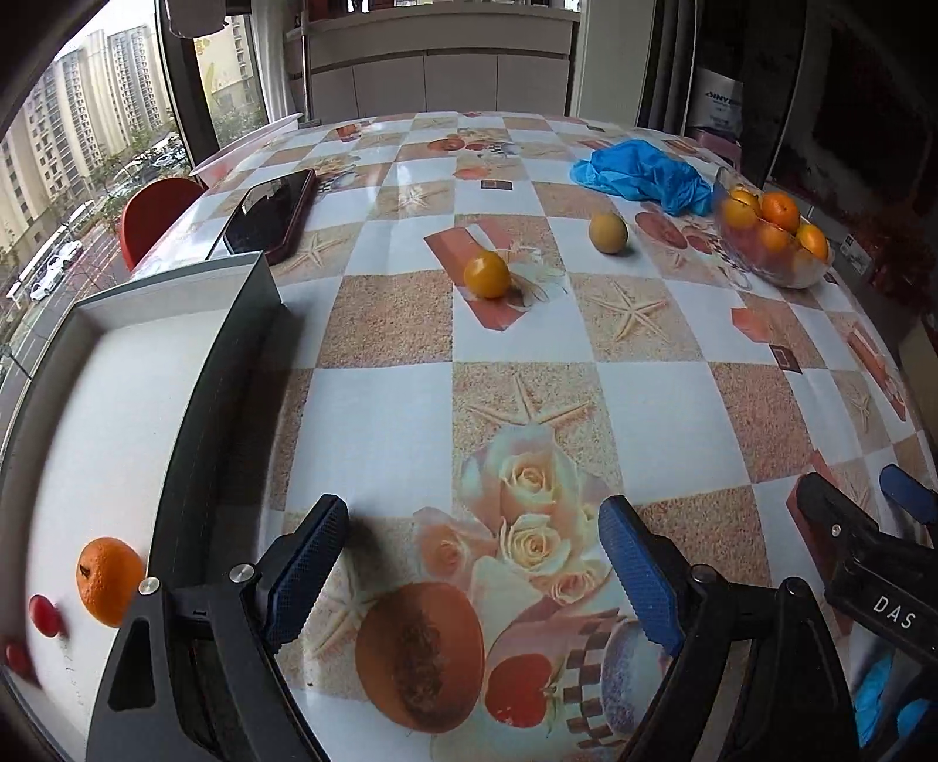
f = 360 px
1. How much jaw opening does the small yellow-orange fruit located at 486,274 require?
Side to side, the width of the small yellow-orange fruit located at 486,274 is about 1.0 in.
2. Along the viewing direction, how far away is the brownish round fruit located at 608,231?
From the viewpoint of this photo, the brownish round fruit located at 608,231 is 7.4 in away.
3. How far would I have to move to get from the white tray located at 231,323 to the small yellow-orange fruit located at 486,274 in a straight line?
Straight-line distance, the white tray to the small yellow-orange fruit located at 486,274: 4.7 in.
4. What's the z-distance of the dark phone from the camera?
Relative to the camera, the dark phone sits at a depth of 9.0 in.
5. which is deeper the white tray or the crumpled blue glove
Comparing the crumpled blue glove and the white tray, the more distant object is the crumpled blue glove.
